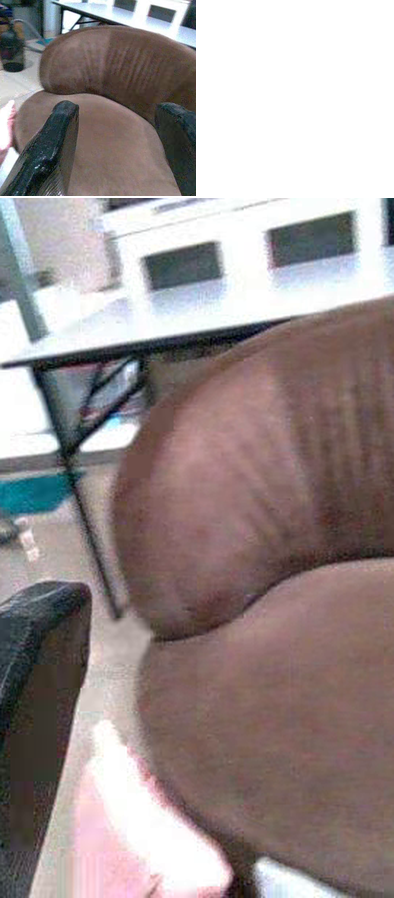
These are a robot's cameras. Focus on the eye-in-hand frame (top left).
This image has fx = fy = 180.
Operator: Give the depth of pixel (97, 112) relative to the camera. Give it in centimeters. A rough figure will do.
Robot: I'd say 77 centimeters.
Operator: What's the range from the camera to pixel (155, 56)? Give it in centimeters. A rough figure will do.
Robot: Estimated at 78 centimeters.
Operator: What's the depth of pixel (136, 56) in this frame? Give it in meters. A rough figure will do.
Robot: About 0.82 meters.
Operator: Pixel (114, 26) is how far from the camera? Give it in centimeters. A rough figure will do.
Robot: Around 89 centimeters.
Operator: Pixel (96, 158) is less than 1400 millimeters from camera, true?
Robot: yes
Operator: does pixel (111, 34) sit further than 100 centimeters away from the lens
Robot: no
